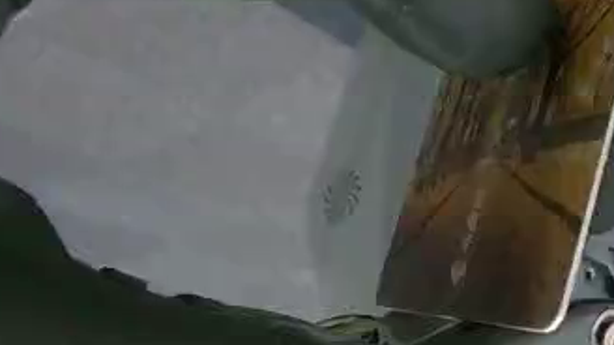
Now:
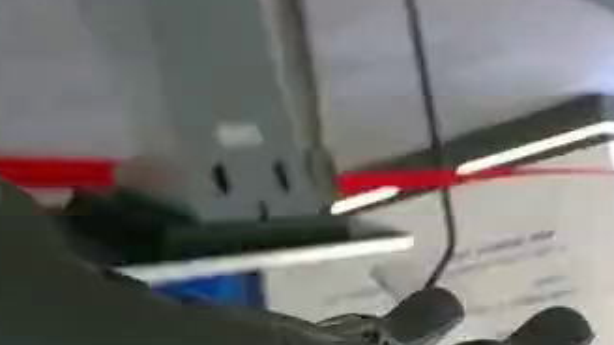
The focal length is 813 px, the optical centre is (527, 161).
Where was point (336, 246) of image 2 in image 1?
out of view
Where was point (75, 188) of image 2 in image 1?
out of view
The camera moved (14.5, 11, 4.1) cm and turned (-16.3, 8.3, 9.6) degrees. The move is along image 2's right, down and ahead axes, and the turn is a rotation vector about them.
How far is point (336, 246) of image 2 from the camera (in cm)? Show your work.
Same point in image 1: out of view, so can't triangulate
Estimated depth ≈ 117.3 cm
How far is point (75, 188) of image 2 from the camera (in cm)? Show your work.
Same point in image 1: out of view, so can't triangulate
Estimated depth ≈ 117.6 cm
